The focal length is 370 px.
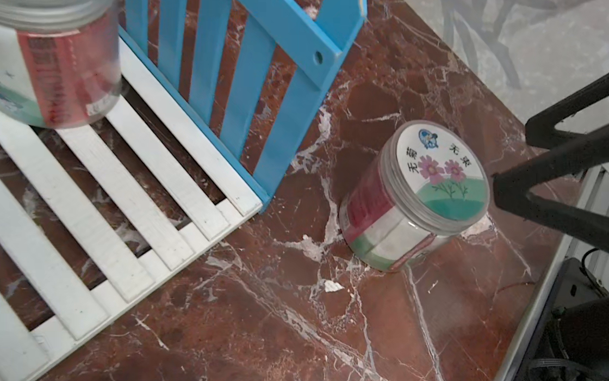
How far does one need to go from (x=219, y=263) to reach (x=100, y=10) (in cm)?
15.6

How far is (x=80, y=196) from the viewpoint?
22.9 centimetres

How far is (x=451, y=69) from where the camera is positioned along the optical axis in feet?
1.705

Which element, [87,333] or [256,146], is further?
[256,146]

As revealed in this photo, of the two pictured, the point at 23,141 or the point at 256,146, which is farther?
the point at 256,146

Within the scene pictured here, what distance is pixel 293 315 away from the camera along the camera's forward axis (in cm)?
25.9

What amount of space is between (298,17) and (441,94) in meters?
0.347

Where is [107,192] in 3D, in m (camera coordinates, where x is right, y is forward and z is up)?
(-0.127, 0.236, -0.002)

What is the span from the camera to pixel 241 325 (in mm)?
242

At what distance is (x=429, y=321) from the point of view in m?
0.301

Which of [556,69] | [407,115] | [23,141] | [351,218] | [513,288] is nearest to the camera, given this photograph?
[23,141]

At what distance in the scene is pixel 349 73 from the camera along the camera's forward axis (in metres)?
0.429

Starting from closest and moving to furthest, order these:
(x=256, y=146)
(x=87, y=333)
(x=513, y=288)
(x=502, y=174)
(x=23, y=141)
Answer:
(x=502, y=174), (x=87, y=333), (x=23, y=141), (x=256, y=146), (x=513, y=288)

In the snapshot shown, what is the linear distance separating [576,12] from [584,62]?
61 millimetres

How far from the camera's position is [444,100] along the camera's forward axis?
47.7 centimetres

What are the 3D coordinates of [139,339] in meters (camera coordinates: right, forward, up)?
(-0.101, 0.215, -0.086)

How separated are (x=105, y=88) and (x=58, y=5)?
6.6 cm

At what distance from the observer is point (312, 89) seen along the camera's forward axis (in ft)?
0.668

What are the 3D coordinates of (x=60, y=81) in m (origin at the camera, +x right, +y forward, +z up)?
(-0.142, 0.221, 0.058)

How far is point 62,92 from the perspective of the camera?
0.228 metres

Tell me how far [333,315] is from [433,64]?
0.371 meters

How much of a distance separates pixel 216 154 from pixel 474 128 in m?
0.341
